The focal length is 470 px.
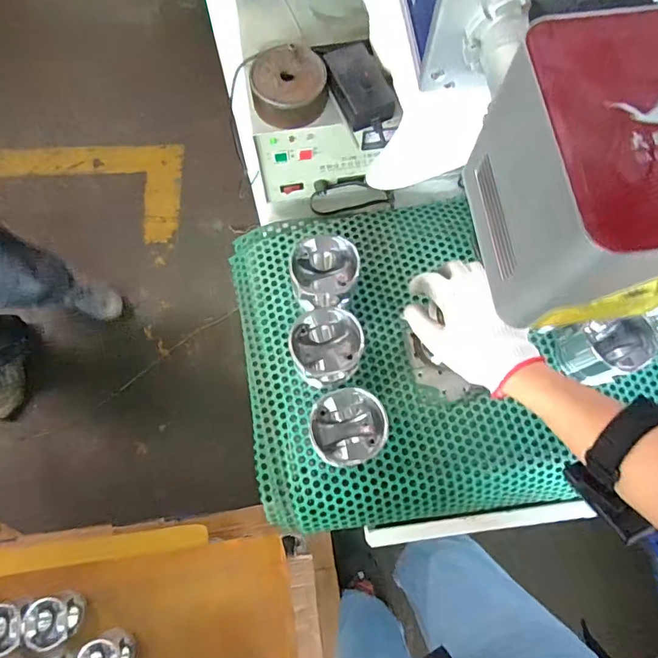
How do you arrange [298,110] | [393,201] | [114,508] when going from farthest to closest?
[114,508] > [393,201] > [298,110]

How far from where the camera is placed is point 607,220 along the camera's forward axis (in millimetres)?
184

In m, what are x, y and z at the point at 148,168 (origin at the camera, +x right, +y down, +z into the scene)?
(-0.560, -0.499, 1.462)

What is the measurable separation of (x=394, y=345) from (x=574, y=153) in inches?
15.44

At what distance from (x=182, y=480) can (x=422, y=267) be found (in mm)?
930

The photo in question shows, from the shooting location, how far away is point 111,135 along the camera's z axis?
1695 millimetres

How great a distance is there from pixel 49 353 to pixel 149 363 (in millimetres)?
262

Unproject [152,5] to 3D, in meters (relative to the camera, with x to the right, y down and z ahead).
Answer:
(-0.602, -1.106, 1.612)

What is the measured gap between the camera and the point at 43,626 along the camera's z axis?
2.709ft

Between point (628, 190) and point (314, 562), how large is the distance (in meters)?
1.007

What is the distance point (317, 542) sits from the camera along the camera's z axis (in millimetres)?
1039

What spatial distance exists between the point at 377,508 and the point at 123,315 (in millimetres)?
1071

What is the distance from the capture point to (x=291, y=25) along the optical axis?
0.547 meters

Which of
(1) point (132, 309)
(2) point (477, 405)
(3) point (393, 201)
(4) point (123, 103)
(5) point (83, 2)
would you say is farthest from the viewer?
(4) point (123, 103)

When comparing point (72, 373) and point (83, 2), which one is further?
point (83, 2)

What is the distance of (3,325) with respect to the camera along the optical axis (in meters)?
1.207

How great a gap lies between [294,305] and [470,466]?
11.02 inches

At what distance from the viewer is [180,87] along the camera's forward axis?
5.757ft

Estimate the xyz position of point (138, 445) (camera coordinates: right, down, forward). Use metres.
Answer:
(-0.501, 0.307, 1.242)

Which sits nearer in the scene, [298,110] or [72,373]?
[298,110]

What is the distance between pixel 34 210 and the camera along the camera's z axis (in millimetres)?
1524

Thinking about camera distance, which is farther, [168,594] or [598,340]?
[168,594]

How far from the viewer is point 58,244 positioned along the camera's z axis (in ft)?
5.186
